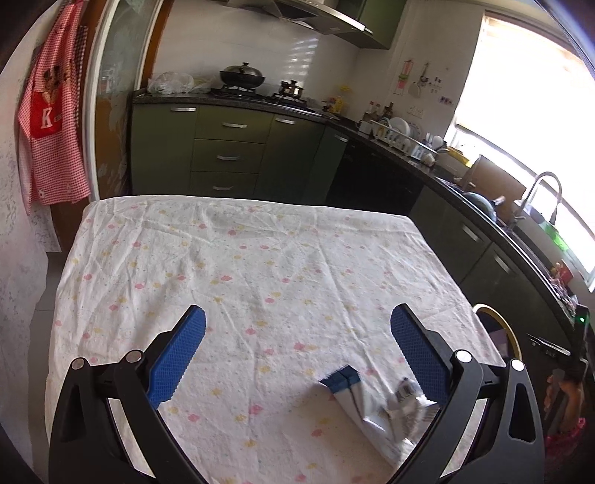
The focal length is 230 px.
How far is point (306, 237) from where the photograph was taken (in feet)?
1.141

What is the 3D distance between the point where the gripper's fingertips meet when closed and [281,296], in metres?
0.122

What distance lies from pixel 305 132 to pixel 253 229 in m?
1.365

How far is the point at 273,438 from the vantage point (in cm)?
13.1

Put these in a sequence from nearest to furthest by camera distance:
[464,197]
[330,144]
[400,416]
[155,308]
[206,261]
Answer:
[400,416] < [155,308] < [206,261] < [464,197] < [330,144]

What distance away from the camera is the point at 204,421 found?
0.126m

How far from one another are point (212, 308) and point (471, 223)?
0.944 m

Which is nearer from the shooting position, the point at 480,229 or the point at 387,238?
the point at 387,238

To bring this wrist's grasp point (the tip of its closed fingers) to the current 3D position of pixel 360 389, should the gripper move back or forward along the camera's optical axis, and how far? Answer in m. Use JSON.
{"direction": "forward", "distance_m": 0.023}

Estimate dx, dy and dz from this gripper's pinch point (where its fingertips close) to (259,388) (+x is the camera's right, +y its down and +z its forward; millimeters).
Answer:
(-29, 84, 33)

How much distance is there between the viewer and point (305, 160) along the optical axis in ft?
5.229

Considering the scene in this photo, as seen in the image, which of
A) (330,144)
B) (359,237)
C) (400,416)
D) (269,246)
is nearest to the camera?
(400,416)

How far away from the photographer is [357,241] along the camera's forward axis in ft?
1.261

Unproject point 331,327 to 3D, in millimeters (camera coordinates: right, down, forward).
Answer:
(39, 88, 234)

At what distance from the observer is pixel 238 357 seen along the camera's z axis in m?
0.180

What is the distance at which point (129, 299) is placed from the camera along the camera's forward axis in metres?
0.179

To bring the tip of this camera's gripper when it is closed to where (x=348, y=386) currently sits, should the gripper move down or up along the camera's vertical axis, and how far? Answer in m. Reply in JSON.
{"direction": "down", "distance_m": 0.081}

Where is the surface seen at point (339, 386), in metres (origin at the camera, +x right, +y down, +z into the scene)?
(0.038, 0.119, 0.166)

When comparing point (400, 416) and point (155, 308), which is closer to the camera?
point (400, 416)

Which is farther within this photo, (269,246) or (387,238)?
(387,238)

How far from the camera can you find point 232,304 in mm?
223

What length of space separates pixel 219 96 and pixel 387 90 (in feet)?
4.320

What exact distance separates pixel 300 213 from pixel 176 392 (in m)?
0.293

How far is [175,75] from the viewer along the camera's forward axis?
1.066 metres

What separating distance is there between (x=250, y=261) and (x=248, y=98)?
4.590ft

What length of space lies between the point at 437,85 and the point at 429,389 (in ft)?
6.247

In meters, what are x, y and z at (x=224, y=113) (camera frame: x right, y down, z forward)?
(-0.417, -0.783, 1.148)
